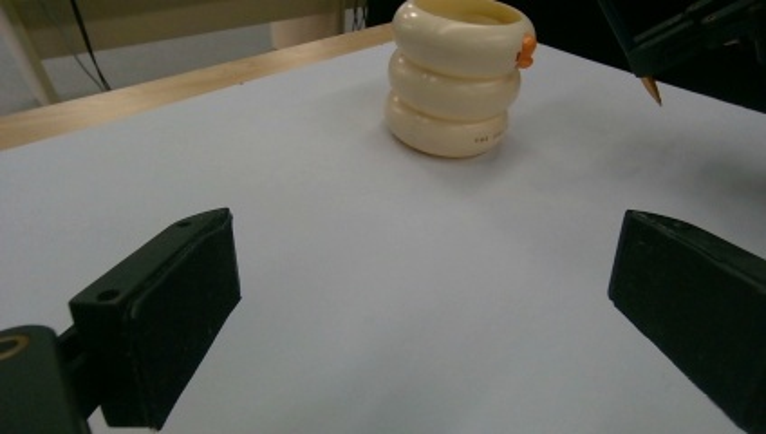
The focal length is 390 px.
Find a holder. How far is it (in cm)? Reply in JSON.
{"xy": [456, 76], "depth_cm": 26.5}
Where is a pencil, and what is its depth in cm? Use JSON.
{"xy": [653, 93], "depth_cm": 29.9}
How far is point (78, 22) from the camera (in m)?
1.13
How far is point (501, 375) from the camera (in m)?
0.18
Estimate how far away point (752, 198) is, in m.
0.30
